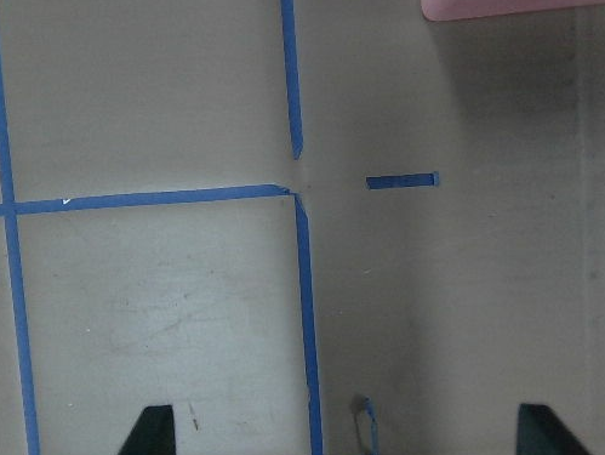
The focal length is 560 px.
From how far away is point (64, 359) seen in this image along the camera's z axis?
47.9 centimetres

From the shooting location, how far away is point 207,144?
46.4cm

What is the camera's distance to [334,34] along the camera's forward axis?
1.498 feet

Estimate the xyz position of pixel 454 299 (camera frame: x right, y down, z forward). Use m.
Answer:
(0.129, 0.061, 0.479)

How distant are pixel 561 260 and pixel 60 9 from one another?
0.47 m

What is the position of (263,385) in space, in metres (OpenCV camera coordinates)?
(-0.033, 0.134, 0.484)

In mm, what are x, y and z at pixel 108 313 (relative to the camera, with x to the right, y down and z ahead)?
(-163, 72, 476)

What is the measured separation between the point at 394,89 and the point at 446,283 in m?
0.17

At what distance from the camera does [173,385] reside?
0.48m

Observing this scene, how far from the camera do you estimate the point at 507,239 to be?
0.47 m

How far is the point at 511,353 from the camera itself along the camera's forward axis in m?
0.48

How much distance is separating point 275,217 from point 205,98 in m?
0.11

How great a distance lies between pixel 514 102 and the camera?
0.46 meters

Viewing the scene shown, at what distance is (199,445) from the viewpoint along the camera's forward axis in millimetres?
488

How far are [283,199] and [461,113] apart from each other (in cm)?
16.5

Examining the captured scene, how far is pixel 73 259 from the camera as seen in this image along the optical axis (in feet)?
1.55

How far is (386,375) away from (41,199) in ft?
1.06

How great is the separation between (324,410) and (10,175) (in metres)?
0.33
